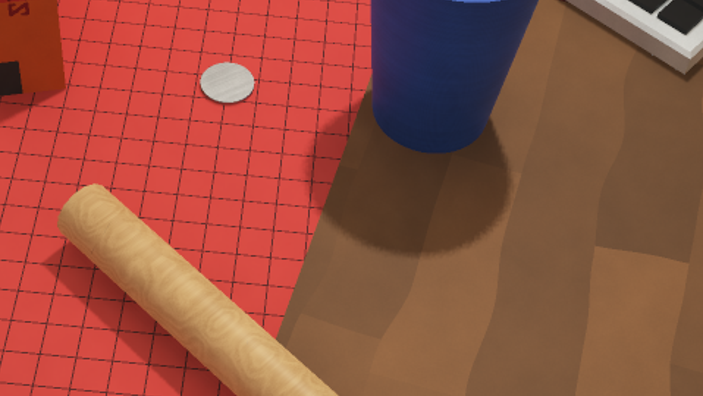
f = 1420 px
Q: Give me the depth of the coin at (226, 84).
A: 63.5 centimeters, roughly.
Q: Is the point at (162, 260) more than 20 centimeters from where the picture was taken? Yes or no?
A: Yes.
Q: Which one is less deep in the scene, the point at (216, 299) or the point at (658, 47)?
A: The point at (216, 299) is closer to the camera.
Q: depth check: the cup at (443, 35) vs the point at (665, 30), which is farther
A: The point at (665, 30) lies farther out.
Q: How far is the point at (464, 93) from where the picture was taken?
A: Maybe 58.4 centimeters.
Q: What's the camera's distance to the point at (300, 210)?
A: Roughly 59.7 centimeters from the viewpoint.
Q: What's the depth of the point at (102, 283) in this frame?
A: About 56.5 centimeters.
